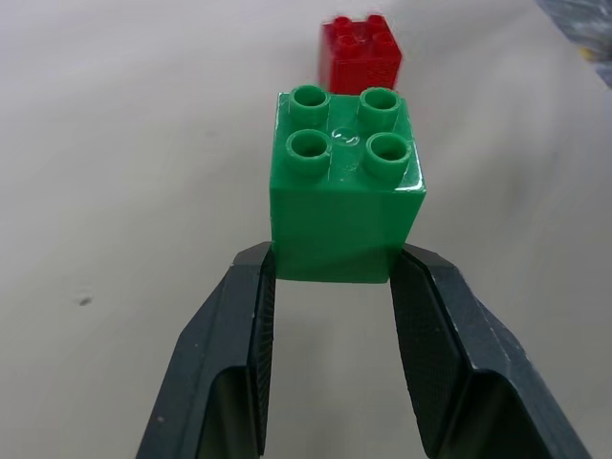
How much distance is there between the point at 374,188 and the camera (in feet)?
0.253

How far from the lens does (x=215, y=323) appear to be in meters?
0.064

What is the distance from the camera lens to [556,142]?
0.182 meters

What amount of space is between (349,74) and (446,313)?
5.68 inches

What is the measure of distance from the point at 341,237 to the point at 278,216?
15 mm

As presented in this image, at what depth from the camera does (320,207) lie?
81 mm

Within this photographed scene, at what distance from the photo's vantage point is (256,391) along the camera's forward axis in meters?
0.060

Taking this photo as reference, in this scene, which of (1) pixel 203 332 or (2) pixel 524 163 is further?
(2) pixel 524 163

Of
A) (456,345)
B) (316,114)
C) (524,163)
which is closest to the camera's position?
(456,345)

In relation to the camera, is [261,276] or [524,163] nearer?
[261,276]

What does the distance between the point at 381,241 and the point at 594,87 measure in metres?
0.203

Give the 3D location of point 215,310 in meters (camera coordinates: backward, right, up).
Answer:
(-0.067, -0.016, -0.014)

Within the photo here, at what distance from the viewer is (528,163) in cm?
17.4

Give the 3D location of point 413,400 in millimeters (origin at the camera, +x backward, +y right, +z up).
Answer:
(-74, 21, -33)

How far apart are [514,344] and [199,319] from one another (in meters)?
0.053

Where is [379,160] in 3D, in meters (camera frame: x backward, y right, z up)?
(-0.076, 0.015, 0.014)

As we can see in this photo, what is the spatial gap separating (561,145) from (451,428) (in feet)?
0.563

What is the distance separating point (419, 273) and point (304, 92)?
0.163ft

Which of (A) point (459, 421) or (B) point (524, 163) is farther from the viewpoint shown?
(B) point (524, 163)

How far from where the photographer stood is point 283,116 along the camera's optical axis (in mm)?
90

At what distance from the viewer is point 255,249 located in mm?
88

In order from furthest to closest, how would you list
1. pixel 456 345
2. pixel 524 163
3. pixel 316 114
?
1. pixel 524 163
2. pixel 316 114
3. pixel 456 345

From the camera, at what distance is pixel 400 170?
7.6 cm
